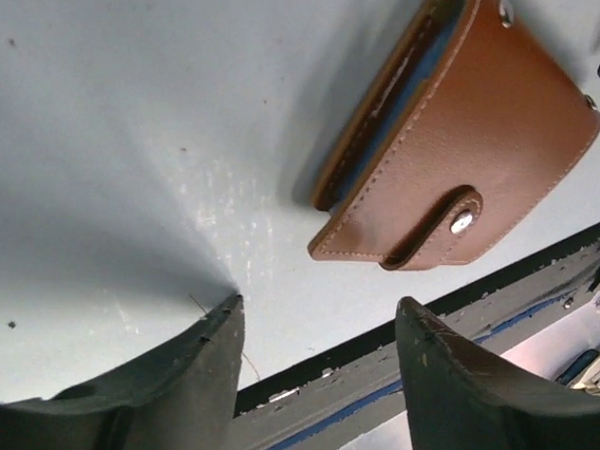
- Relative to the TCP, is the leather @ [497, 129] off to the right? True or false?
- true
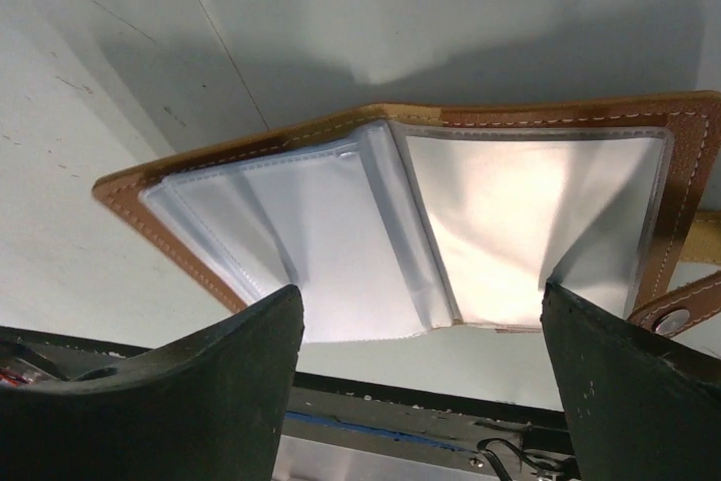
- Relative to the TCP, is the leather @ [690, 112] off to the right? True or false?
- true
